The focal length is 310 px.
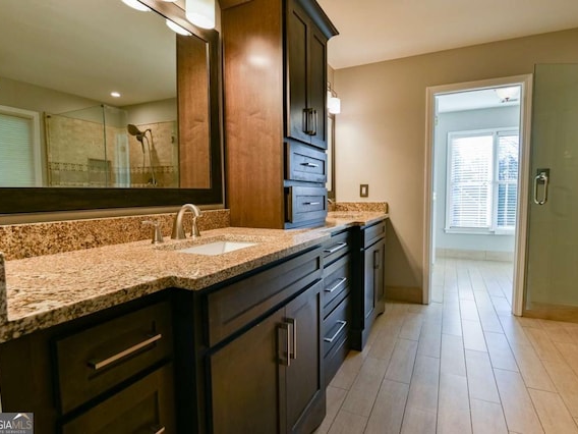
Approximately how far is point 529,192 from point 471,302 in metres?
1.14

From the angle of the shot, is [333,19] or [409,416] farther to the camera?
[333,19]

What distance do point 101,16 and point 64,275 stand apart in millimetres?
1016

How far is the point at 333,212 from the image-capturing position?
3155 mm

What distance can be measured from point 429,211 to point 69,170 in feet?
9.15

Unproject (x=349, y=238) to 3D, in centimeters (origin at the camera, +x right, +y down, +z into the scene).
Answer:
(41, 15, 207)

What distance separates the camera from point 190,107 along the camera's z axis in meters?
1.59

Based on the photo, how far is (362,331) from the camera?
2.11 meters

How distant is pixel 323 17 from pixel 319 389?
2.14m

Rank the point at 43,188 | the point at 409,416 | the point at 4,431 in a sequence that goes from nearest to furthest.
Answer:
the point at 4,431 < the point at 43,188 < the point at 409,416

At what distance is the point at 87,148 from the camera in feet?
3.77

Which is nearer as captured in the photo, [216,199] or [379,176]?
[216,199]

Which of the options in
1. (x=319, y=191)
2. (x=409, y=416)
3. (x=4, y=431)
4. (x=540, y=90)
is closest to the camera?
(x=4, y=431)

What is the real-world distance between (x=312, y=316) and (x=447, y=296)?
239cm

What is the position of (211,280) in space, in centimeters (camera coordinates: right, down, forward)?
(-19, 16, 77)

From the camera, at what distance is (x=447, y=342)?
7.17ft

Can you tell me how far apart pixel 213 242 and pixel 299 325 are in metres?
0.56

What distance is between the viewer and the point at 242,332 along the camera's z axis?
91 cm

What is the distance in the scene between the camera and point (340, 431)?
140cm

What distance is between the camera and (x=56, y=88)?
3.53 feet

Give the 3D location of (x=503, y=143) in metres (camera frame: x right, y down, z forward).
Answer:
(3.20, -1.10, 4.56)

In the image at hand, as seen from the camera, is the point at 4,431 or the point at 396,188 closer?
the point at 4,431

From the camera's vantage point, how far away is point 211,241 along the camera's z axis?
1.45 m
